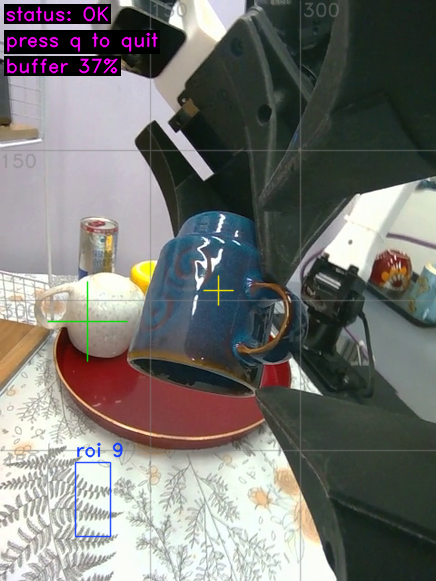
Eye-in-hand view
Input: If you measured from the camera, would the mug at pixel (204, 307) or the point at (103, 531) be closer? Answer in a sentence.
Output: The nearer one is the mug at pixel (204, 307).
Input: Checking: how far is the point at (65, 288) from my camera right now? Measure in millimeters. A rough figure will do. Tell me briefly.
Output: 426 millimetres.
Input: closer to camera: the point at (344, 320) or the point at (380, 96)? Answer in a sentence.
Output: I'd say the point at (380, 96).
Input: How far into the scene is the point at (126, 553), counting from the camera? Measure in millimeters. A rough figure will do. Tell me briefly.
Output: Approximately 267 millimetres.
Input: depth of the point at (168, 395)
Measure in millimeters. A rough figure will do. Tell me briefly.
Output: Close to 417 millimetres.
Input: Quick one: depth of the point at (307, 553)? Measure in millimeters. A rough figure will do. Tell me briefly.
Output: 295 millimetres, roughly.
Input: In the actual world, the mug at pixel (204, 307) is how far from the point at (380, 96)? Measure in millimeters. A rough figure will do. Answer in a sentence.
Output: It's about 101 millimetres.
